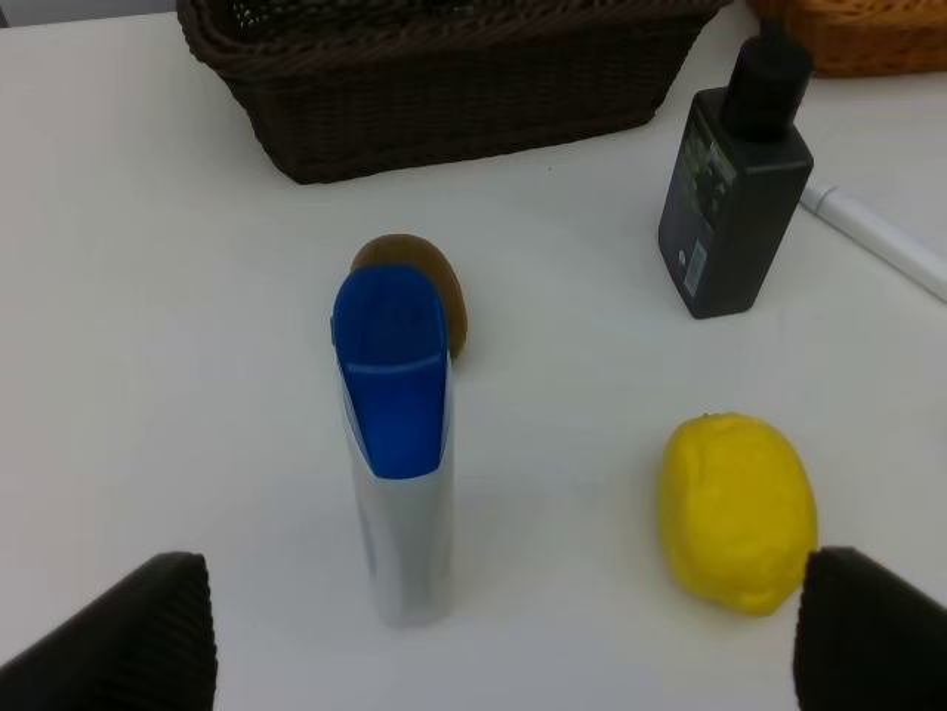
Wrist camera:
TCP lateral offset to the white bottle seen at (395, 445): Left by 2.8cm
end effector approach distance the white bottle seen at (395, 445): 12.8cm
